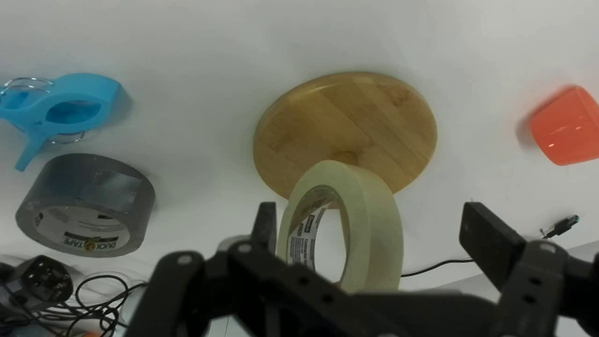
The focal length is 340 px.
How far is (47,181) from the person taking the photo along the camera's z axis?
29.1 centimetres

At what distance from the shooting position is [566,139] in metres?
0.278

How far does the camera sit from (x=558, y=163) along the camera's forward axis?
0.295m

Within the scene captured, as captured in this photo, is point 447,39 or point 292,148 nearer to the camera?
point 447,39

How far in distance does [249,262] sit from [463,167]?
317 mm

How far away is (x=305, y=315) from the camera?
8.2 cm

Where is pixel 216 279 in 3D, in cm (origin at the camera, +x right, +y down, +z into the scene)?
(-2.7, 3.6, 11.1)

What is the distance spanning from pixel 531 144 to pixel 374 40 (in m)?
0.213

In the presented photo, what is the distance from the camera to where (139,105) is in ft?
0.891

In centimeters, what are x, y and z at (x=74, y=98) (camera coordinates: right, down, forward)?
(-15.7, -4.9, 23.9)

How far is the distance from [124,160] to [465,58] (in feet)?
0.997

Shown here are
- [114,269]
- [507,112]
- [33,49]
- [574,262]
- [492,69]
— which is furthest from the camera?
[114,269]

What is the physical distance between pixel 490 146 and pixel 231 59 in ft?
0.858

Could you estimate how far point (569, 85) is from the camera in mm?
291

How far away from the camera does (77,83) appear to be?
0.242 metres

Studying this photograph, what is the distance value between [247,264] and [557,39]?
0.939ft

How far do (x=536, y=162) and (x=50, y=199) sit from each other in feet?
1.523

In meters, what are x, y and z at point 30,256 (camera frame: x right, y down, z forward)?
(-0.349, 0.113, 0.444)

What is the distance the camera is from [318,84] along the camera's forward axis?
0.254 meters

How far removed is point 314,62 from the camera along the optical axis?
0.255 m

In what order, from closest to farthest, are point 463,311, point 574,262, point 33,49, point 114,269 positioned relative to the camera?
point 463,311
point 574,262
point 33,49
point 114,269

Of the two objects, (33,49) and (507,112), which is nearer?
(33,49)

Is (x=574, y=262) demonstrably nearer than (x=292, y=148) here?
Yes
